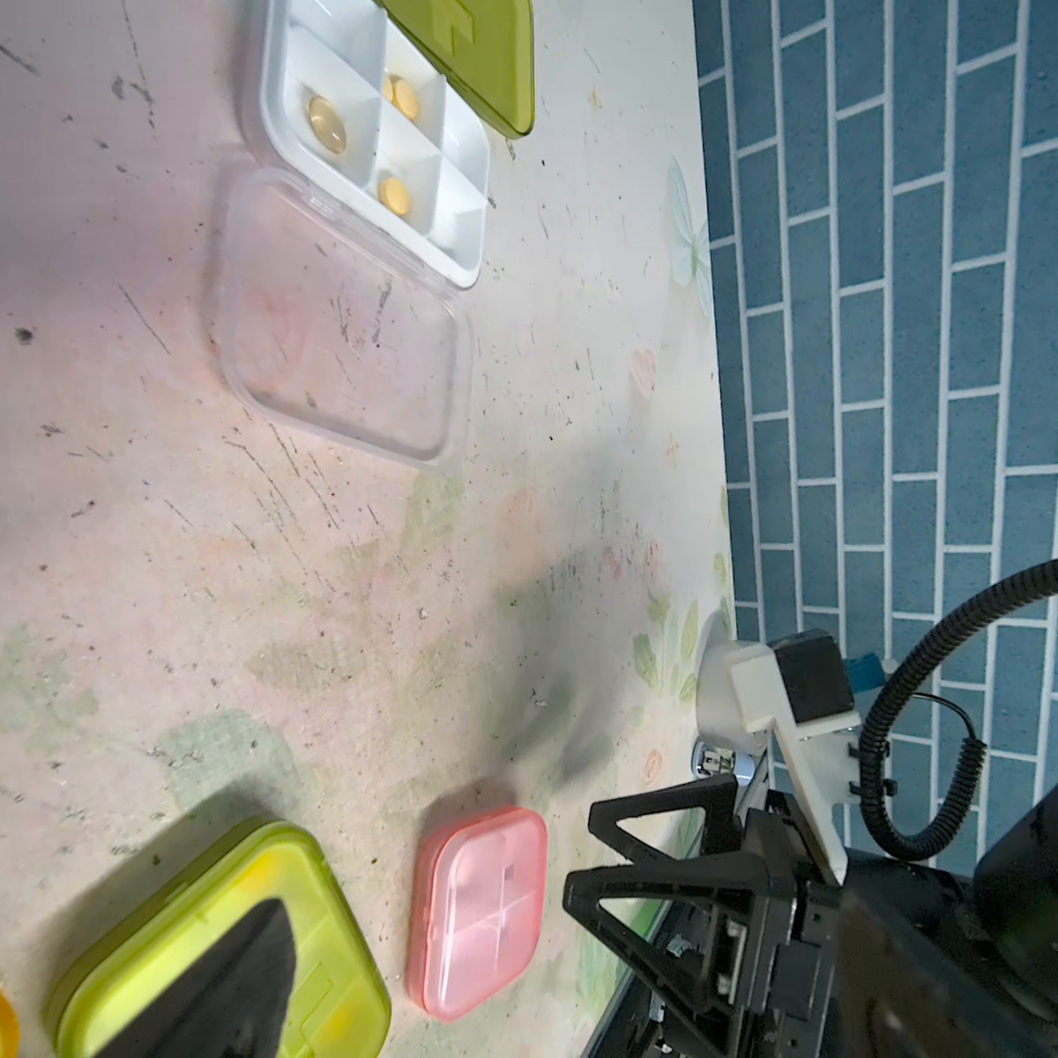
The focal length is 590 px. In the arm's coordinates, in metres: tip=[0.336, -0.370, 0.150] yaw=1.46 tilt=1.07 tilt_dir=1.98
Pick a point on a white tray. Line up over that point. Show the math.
White tray: at (377, 138)
Where the gripper would land: (165, 756)
Offset right in the image ~ 0.057 m
Offset up in the image ~ 0.183 m
Image right, in the arm's axes = (cos(yaw), sin(yaw)) = (cos(1.46), sin(1.46)) = (0.111, 0.994)
Image up, in the arm's axes = (-sin(yaw), cos(yaw)) = (-0.994, 0.111)
Move = offset right * image right + offset up * image up = 0.057 * (0.111, 0.994) + 0.183 * (-0.994, 0.111) = (-0.176, 0.077) m
Target = tip + move = (0.336, -0.370) + (-0.176, 0.077) = (0.160, -0.293) m
Distance to move = sqrt((-0.176)**2 + 0.077**2) = 0.192 m
Lined up before the move (within 0.02 m)? 0.192 >= 0.02, so no
